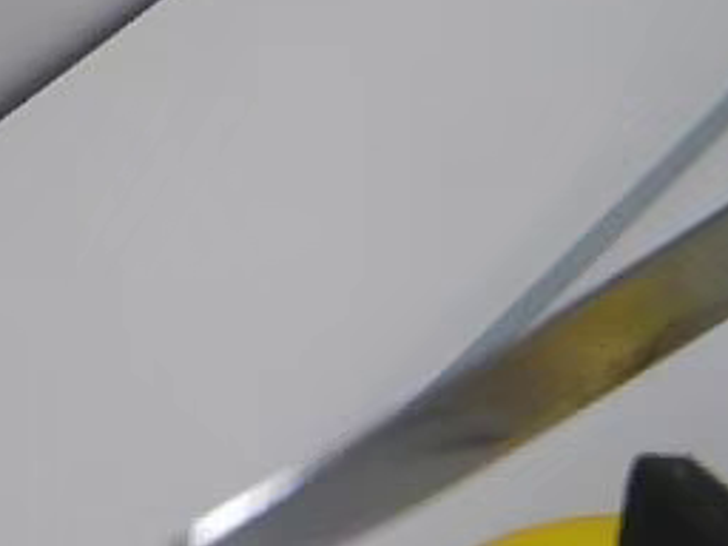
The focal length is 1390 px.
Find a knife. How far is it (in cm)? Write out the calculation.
Location: (718, 268)
Opposite edges: (674, 240), (724, 320)
Span in pixels = √((724 - 674)² + (320 - 240)²) = 94 px
Real span ≈ 2.8 cm
Depth = focal length · real span / span in pixels = 1390 · 2.8 / 94 = 41.4 cm
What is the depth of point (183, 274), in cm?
45.7
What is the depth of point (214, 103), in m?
0.492
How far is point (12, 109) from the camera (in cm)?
52.5
